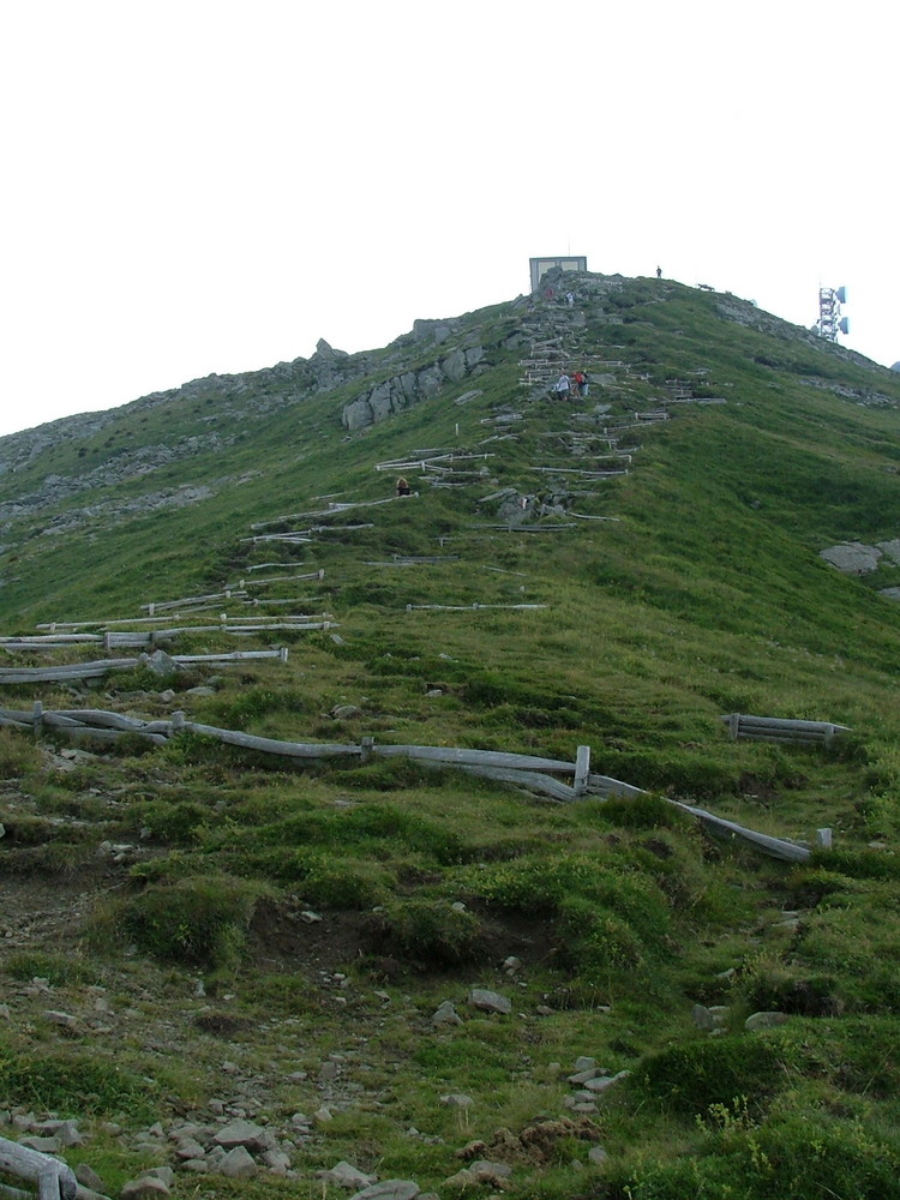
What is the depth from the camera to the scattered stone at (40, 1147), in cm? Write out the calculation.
Opposite edges: (17, 1141), (58, 1151)
Actual size parallel to the image plane ≈ 29.4 cm
Apparent size = √((58 − 17)² + (1151 − 1141)²) = 42 px
Focal length ≈ 1180 px
Depth = focal length × actual size / apparent size = 1180 × 29.4 / 42 = 826.0 cm
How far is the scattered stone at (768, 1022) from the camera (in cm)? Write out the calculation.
Opposite edges: (744, 1024), (787, 1016)
Actual size parallel to the image plane ≈ 40.8 cm
Apparent size = √((787 − 744)² + (1024 − 1016)²) = 44 px
Depth = focal length × actual size / apparent size = 1180 × 40.8 / 44 = 1094.2 cm
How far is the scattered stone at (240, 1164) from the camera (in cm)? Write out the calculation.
Opposite edges: (218, 1164), (257, 1164)
Actual size parallel to the image plane ≈ 27.8 cm
Apparent size = 257 − 218 = 39 px
Depth = focal length × actual size / apparent size = 1180 × 27.8 / 39 = 841.1 cm
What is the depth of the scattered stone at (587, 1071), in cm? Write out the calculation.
Opposite edges: (569, 1083), (604, 1068)
Actual size parallel to the image plane ≈ 33.4 cm
Apparent size = √((604 − 569)² + (1083 − 1068)²) = 38 px
Depth = focal length × actual size / apparent size = 1180 × 33.4 / 38 = 1037.2 cm
